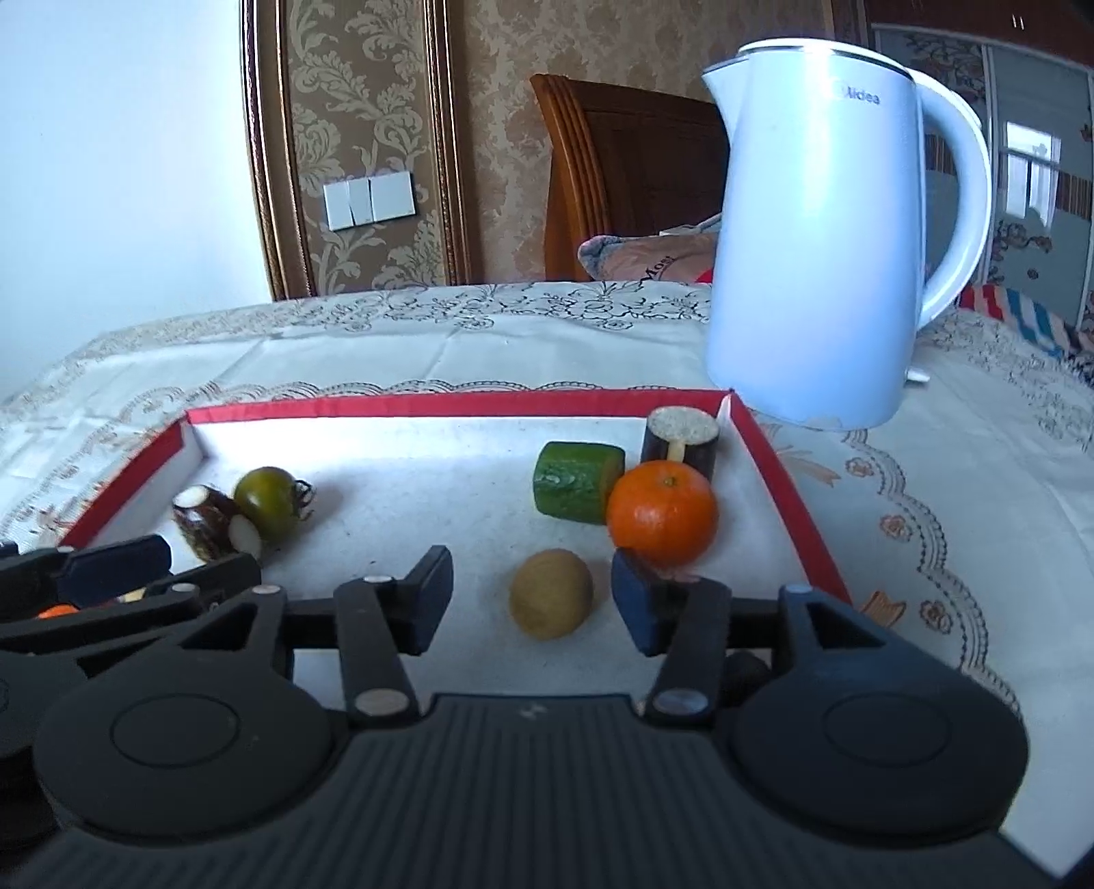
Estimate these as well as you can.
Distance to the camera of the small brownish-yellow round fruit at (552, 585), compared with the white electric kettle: closer.
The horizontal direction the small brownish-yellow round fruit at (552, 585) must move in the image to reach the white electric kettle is right.
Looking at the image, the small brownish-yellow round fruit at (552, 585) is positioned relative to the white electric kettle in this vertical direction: down.
